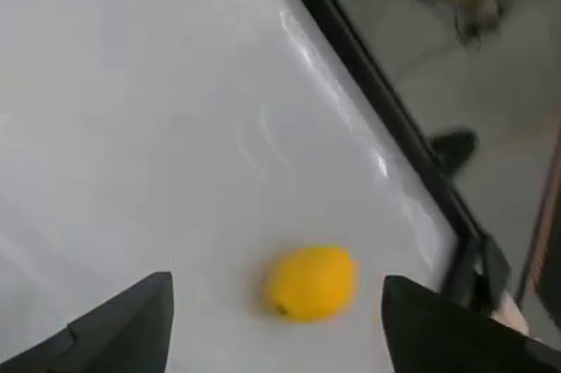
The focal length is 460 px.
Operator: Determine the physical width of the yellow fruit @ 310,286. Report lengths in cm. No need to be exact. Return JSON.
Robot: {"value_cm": 6}
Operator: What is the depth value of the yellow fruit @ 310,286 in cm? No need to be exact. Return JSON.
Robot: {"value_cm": 30}
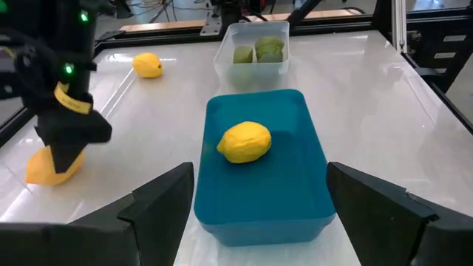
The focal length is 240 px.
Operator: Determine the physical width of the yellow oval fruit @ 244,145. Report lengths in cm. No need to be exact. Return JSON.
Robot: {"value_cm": 6}
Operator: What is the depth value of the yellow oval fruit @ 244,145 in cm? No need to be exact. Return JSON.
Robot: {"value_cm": 29}
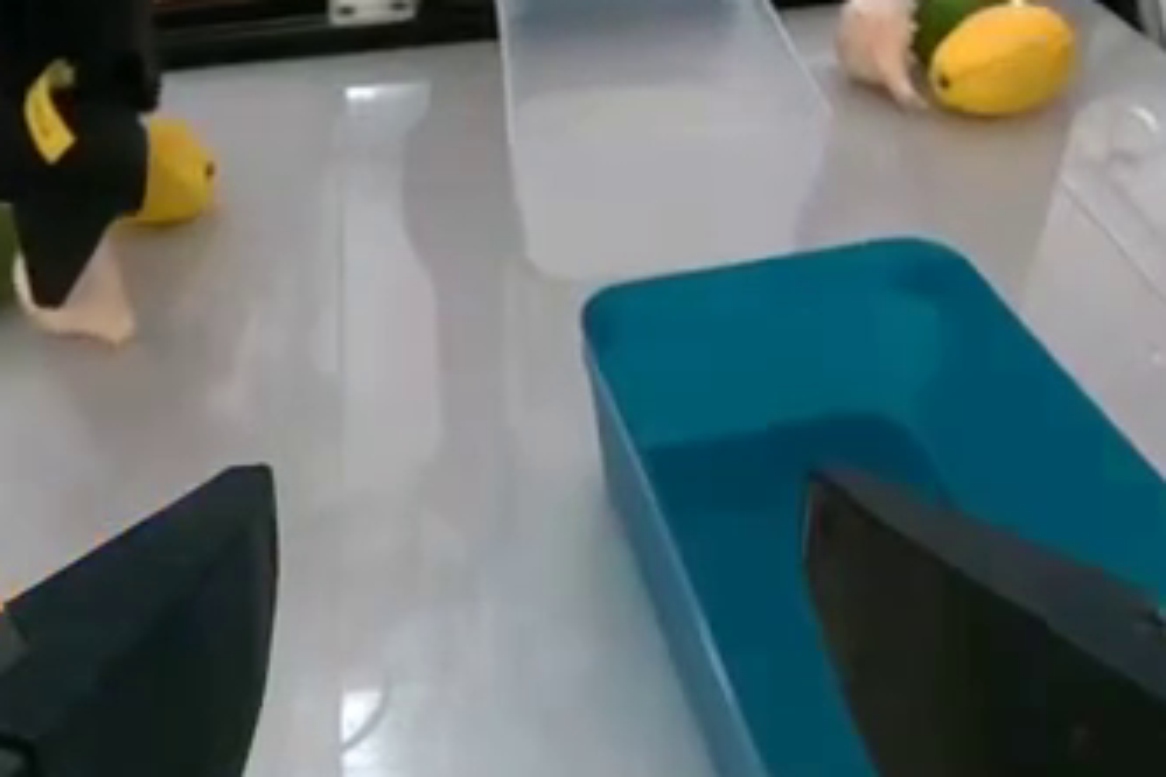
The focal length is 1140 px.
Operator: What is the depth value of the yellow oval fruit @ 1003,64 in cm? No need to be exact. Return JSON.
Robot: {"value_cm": 54}
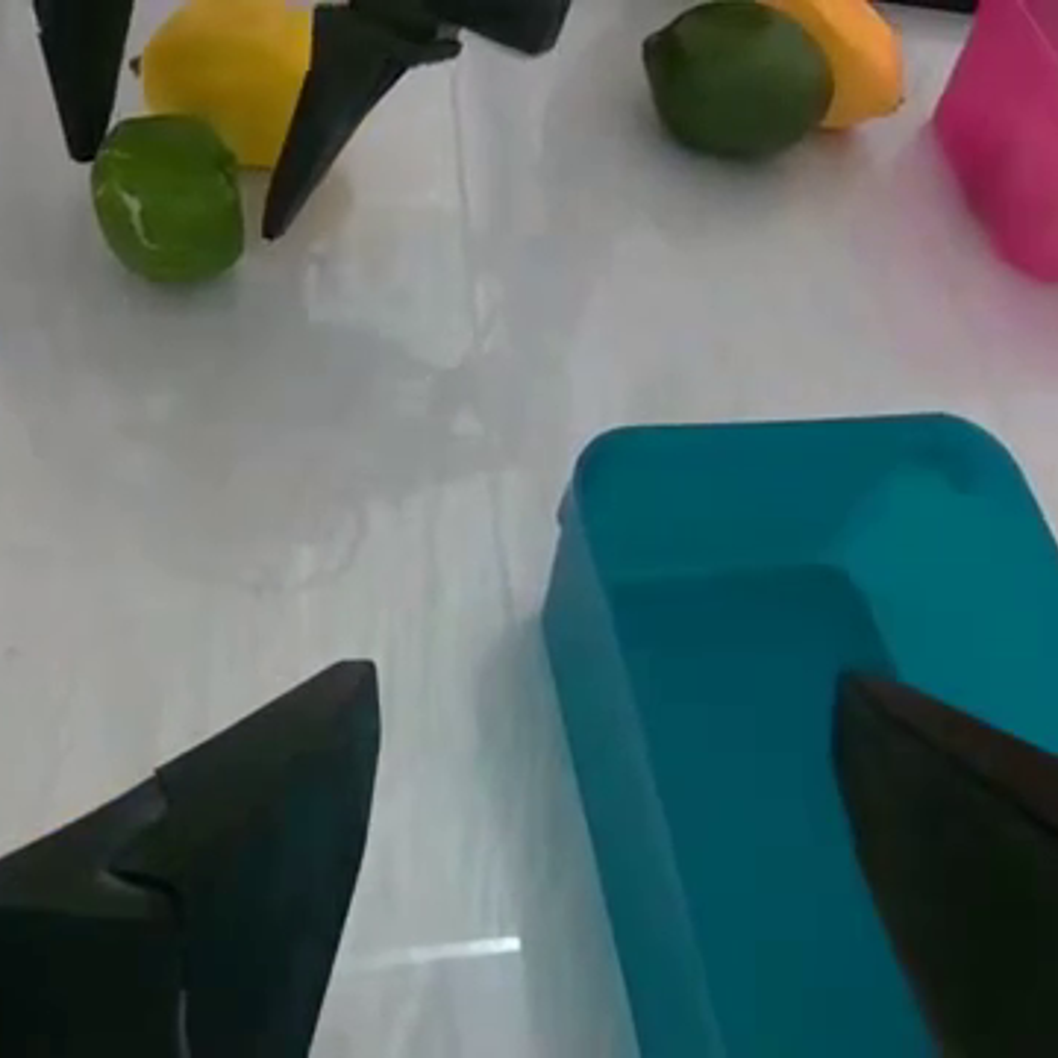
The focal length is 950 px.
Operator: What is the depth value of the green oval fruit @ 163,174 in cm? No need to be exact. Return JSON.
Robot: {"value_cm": 28}
